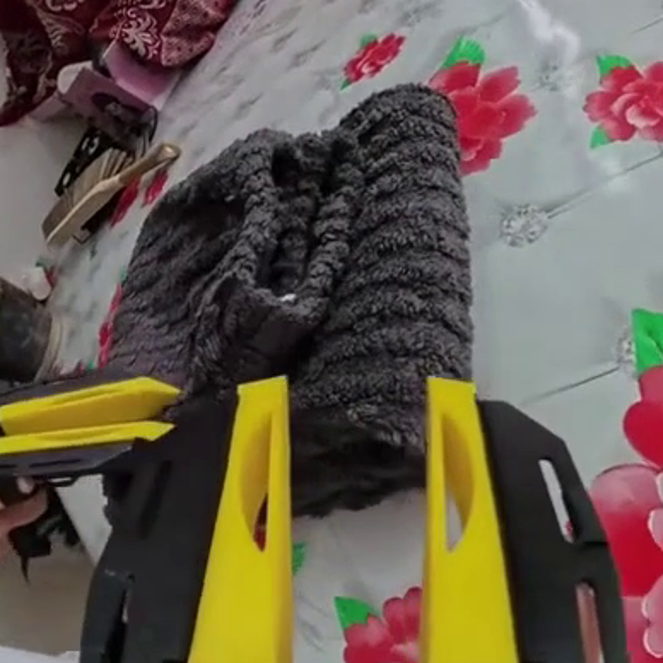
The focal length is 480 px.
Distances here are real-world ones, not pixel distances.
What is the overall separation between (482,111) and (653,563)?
367mm

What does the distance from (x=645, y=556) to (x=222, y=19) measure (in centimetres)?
129.9

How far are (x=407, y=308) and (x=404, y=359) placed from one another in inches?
1.24

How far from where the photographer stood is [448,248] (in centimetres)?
29.8

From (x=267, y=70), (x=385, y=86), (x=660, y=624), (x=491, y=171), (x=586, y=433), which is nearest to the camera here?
(x=660, y=624)

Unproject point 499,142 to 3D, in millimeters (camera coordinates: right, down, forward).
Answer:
(136, -156, 365)

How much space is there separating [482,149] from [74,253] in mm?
1151

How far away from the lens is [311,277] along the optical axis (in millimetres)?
304

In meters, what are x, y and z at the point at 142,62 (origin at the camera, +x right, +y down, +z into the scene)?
(-0.450, -0.662, 1.024)

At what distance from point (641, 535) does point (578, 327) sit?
0.127 m

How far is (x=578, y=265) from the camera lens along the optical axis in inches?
11.23

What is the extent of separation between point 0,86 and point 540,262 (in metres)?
1.606

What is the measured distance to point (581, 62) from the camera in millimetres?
336

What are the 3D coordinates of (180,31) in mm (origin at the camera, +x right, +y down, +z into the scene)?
(-361, -738, 1023)

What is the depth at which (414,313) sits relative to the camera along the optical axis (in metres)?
0.272

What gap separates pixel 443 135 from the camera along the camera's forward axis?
34.5 centimetres

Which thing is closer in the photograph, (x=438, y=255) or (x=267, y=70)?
(x=438, y=255)

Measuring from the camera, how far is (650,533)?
199 mm

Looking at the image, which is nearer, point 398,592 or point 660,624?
point 660,624

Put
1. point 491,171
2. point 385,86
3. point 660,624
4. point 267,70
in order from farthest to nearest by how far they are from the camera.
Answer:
point 267,70 > point 385,86 > point 491,171 > point 660,624

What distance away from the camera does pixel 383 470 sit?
0.912ft

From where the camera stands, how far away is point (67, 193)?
3.560 feet
